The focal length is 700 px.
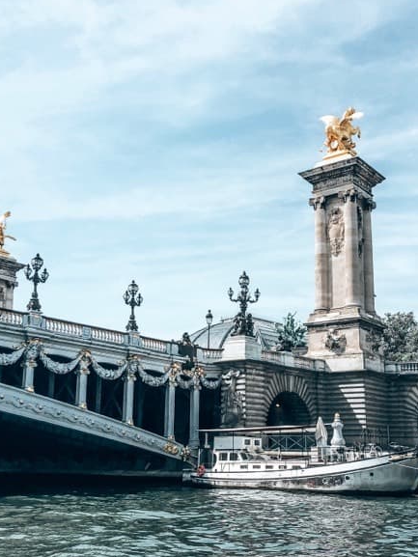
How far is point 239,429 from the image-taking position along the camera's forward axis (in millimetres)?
44033

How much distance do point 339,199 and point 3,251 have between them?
1481 inches

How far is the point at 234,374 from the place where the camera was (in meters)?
50.4

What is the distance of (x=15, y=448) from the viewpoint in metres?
43.0

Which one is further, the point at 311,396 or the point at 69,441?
the point at 311,396

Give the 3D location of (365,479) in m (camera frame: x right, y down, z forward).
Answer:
(8.17, 10.48, 35.68)

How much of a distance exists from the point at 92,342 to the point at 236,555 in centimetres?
2867

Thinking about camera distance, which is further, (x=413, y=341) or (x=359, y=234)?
(x=413, y=341)

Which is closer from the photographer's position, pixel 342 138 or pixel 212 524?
pixel 212 524

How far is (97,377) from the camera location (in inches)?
1840

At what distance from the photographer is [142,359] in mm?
47539

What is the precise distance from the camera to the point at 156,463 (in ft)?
152

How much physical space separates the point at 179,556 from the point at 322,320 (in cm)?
4032

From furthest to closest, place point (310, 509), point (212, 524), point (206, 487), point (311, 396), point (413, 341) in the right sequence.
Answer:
point (413, 341)
point (311, 396)
point (206, 487)
point (310, 509)
point (212, 524)

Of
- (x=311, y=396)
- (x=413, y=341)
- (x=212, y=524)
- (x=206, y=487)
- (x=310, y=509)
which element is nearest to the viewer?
(x=212, y=524)

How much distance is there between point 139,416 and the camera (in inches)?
1861

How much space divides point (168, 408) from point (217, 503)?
1725 cm

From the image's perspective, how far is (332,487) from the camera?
36.1 m

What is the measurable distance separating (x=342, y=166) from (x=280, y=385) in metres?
18.9

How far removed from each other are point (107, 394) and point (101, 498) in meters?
18.0

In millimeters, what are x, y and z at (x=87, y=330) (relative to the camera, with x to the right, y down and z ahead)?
(-7789, 3368, 44976)

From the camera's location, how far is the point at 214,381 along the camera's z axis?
50.9 metres

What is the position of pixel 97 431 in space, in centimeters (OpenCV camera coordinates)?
(-671, 921, 4157)
